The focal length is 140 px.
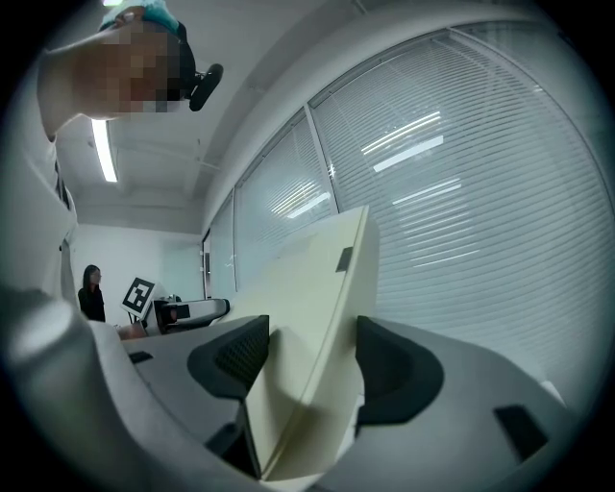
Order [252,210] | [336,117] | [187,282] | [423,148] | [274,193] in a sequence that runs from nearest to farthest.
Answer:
[423,148], [336,117], [274,193], [252,210], [187,282]

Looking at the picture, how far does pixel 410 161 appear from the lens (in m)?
0.39

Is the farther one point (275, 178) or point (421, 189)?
point (275, 178)

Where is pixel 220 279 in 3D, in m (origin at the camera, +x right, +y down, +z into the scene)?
(-1.025, 0.406, 1.516)

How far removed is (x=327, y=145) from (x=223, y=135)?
2140 mm

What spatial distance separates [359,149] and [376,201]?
0.813ft

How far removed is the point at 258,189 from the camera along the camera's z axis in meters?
1.07

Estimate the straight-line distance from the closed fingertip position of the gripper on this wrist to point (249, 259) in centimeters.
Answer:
103.7

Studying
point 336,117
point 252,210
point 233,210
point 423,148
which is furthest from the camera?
point 233,210

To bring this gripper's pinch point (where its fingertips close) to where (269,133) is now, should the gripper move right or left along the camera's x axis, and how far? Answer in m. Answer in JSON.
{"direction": "left", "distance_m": 0.322}

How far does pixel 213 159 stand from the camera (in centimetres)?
208.1

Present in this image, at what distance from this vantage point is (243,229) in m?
1.16

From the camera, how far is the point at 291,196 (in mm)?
776

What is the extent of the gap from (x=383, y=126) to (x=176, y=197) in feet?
12.73

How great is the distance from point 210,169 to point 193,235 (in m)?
1.41

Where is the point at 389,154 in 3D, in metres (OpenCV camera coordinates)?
(0.292, -0.325, 0.435)

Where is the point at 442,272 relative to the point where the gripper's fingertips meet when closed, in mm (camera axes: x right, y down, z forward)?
(379, 25, 209)

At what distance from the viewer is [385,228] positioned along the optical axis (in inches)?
17.41

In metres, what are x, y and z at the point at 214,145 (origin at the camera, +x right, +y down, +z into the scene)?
(-1.526, -1.607, 1.847)

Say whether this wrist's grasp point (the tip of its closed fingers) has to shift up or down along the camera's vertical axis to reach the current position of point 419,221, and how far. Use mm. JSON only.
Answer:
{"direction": "up", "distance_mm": 121}

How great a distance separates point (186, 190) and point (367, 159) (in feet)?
11.33

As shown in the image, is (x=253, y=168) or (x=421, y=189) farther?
(x=253, y=168)

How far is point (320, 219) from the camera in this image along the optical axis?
2.050 ft

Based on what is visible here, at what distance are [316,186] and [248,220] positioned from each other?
2.299 feet

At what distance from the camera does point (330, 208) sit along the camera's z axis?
0.59 meters

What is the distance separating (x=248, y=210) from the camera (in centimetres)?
113.8
